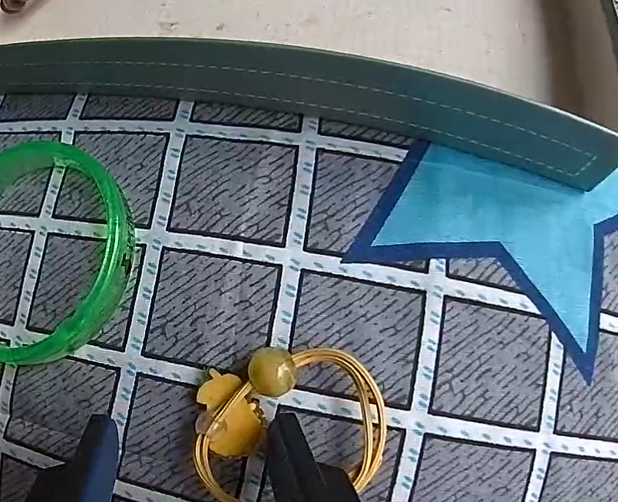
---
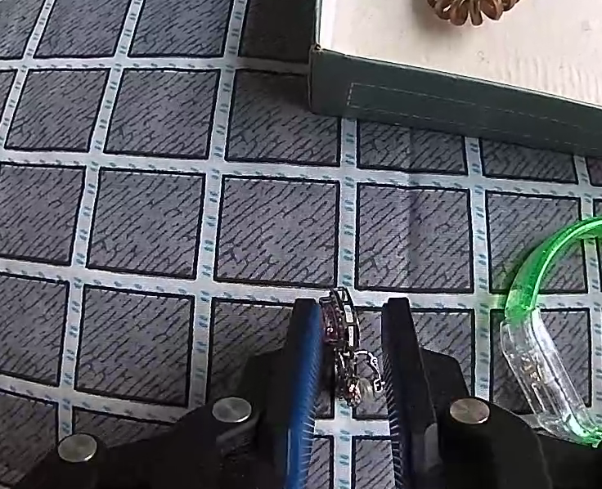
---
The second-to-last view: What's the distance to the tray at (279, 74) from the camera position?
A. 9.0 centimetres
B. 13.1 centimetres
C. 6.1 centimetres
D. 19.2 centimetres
B.
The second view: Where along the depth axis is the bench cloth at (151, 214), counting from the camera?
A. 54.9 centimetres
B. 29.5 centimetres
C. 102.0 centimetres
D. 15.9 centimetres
D.
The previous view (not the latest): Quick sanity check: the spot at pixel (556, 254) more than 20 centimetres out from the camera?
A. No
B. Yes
A.
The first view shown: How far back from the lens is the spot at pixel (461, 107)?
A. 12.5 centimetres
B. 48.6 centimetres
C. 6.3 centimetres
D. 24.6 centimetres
A.
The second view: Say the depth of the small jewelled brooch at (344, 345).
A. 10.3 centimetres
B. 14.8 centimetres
B.
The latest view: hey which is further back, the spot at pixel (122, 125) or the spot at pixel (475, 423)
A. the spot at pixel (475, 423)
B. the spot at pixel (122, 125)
B.
